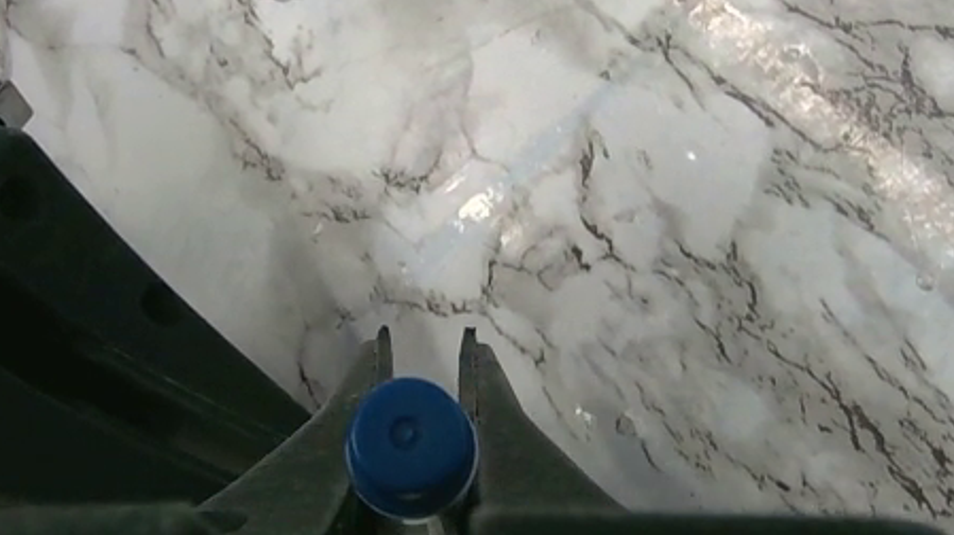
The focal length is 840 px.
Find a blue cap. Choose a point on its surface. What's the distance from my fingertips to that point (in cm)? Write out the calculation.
Where the fingertips would meet: pixel (432, 365), depth: about 14.9 cm
Blue cap: pixel (411, 436), depth: about 8.7 cm
Ahead = object depth - fingertip depth = 8.7 - 14.9 = -6.2 cm
Right of the fingertips: about 0.0 cm
Down from the fingertips: about -0.1 cm
Total distance = sqrt(ahead^2 + right^2 + down^2) = sqrt((-6.2)^2 + 0.0^2 + (-0.1)^2) = 6.2 cm
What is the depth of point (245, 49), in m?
0.255
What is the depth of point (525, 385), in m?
0.187
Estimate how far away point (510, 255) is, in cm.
19.3
